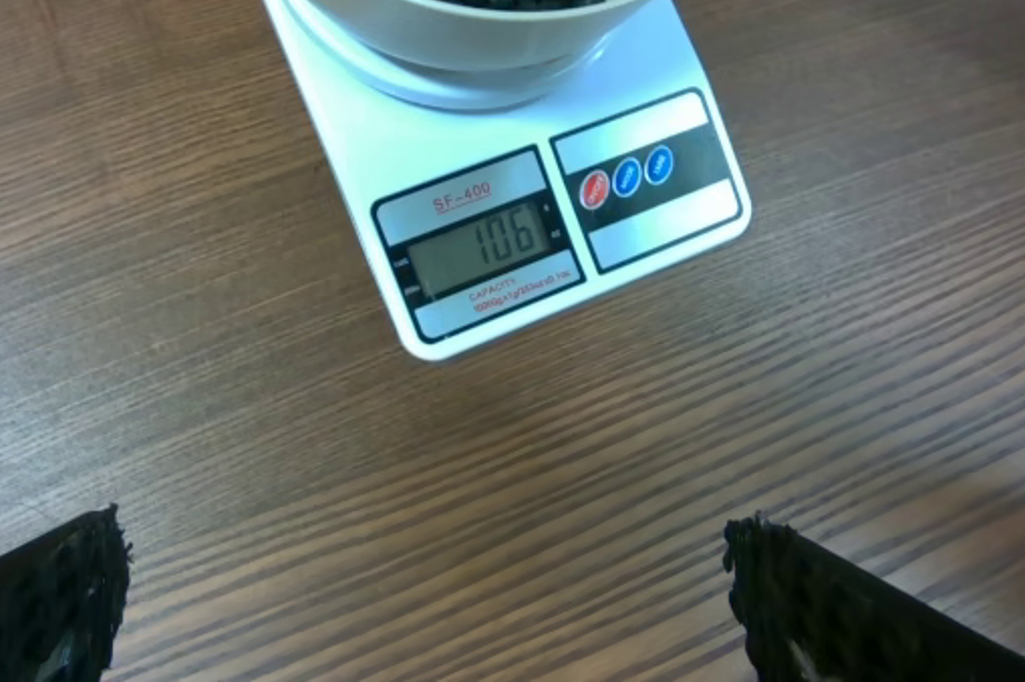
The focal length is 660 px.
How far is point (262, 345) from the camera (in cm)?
24.6
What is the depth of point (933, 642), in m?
0.06
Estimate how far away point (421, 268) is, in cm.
23.8
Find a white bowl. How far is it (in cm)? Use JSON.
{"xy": [435, 35], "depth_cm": 17.6}
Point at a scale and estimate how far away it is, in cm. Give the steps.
Position in the image: (538, 180)
Endpoints: (332, 166), (684, 26)
Size in the image = √((684 − 332)² + (166 − 26)²) = 379 px
Actual size ≈ 15.1 cm
Depth = focal length × actual size ÷ size in the image = 660 × 15.1 ÷ 379 = 26.3 cm
